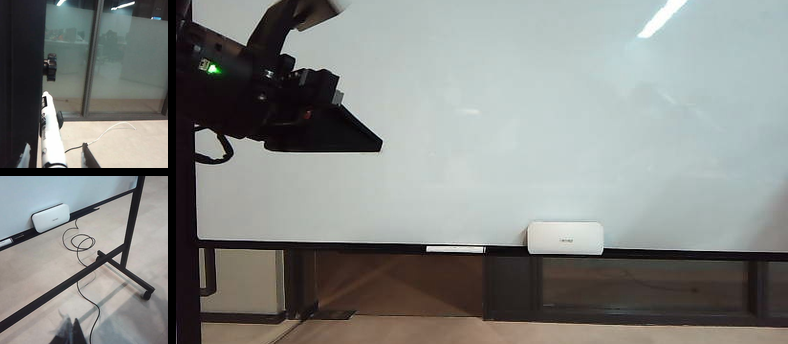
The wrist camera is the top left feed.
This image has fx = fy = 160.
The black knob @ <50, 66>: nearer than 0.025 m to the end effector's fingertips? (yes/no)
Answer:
No.
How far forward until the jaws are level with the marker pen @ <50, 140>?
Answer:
Approx. 1 cm.
